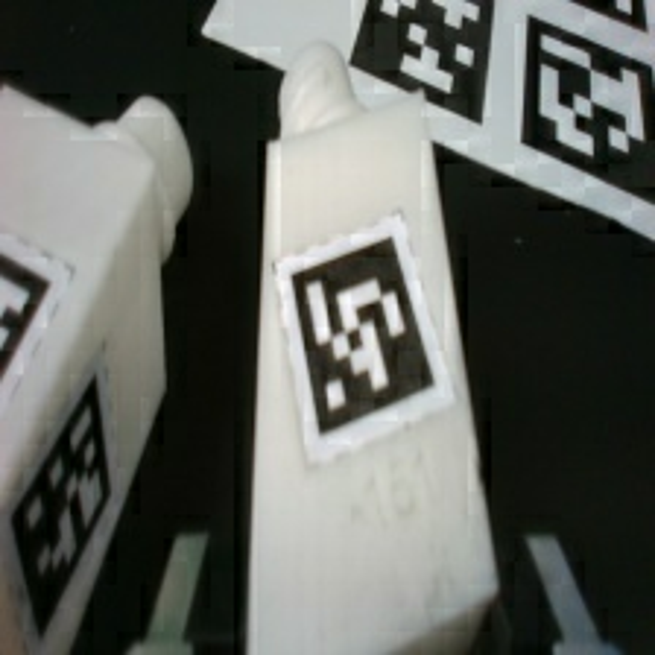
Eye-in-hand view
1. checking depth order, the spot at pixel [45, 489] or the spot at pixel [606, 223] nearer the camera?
The spot at pixel [45, 489].
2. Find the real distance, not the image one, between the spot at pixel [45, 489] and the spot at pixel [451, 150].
12.3 cm.
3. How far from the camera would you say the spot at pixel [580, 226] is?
14.3 cm.
